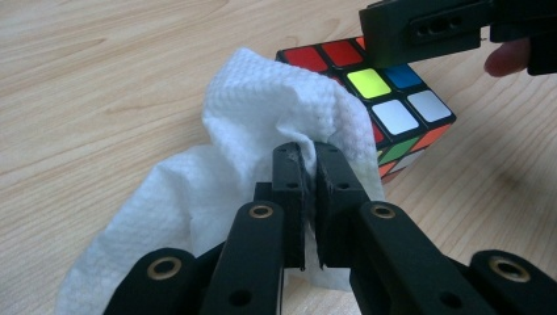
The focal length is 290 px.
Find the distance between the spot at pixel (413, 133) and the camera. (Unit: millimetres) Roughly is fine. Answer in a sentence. The estimated depth of the spot at pixel (413, 133) from the camera is 111 mm.
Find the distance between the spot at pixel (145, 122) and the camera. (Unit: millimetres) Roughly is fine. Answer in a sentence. The estimated depth of the spot at pixel (145, 122) from the camera is 154 mm.
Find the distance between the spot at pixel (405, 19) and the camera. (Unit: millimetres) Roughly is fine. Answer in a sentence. The estimated depth of the spot at pixel (405, 19) from the camera is 102 mm.
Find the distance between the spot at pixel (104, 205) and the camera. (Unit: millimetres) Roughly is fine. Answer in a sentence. The estimated depth of the spot at pixel (104, 205) from the camera is 127 mm.
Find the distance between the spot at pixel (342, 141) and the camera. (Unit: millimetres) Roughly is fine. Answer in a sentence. The estimated depth of the spot at pixel (342, 141) from the camera is 95 mm.
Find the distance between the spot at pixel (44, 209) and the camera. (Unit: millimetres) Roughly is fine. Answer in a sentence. The estimated depth of the spot at pixel (44, 209) from the camera is 122 mm.
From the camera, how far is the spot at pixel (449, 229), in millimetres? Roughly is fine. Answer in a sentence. The distance from the camera to the spot at pixel (449, 229) is 150 mm.
